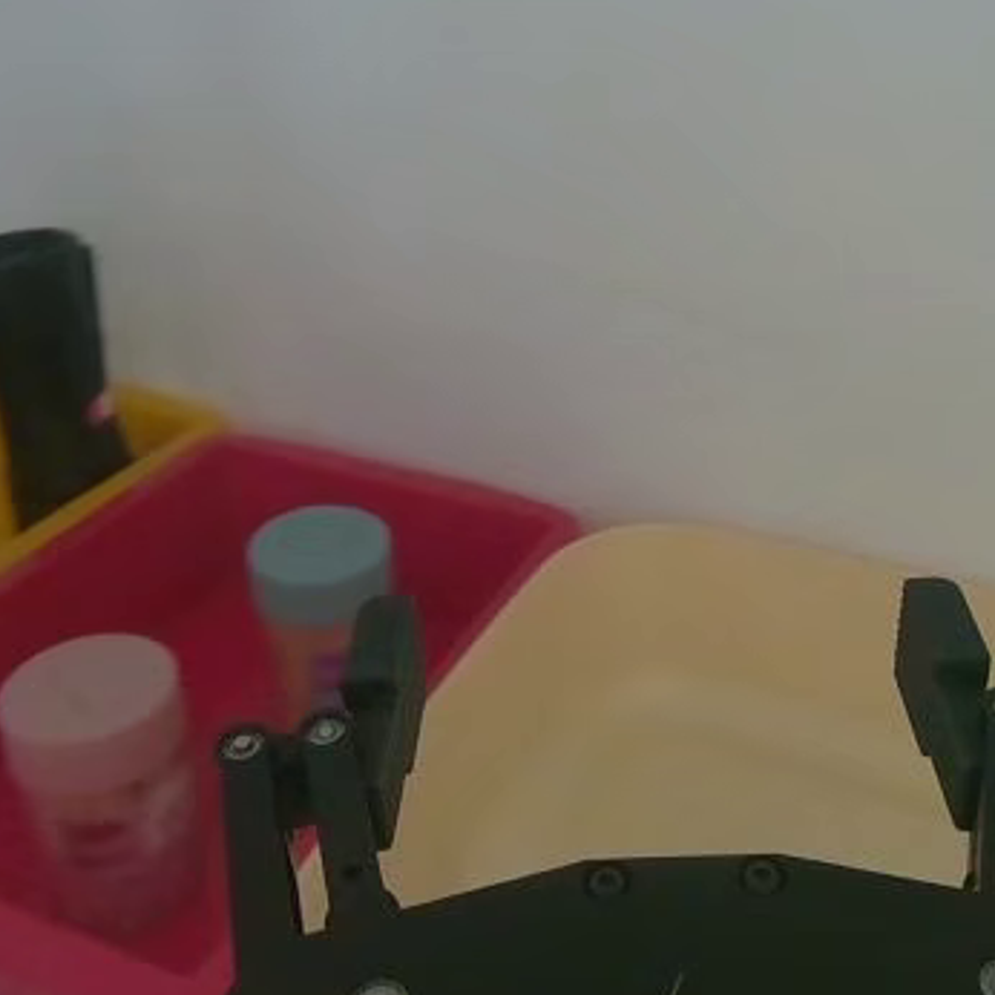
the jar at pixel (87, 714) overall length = 3.6 inches
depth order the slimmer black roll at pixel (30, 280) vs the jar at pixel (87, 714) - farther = The slimmer black roll
